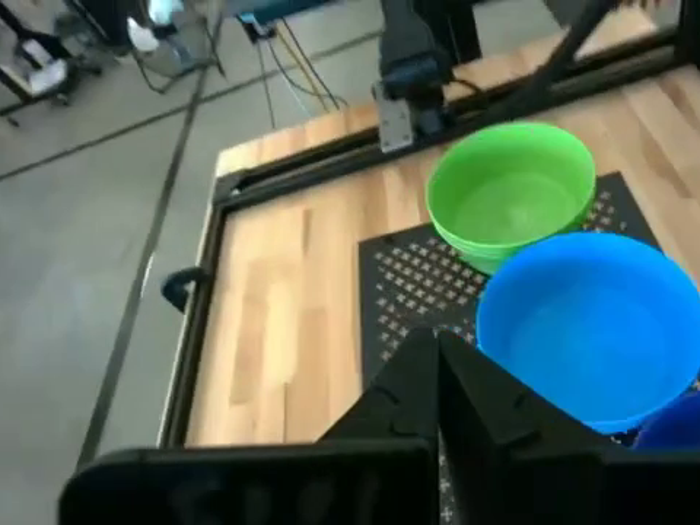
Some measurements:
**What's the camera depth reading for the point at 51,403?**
about 2.01 m

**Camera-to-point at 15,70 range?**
about 3.87 m

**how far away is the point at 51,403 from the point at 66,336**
about 0.33 m

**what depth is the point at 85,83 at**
about 4.10 m

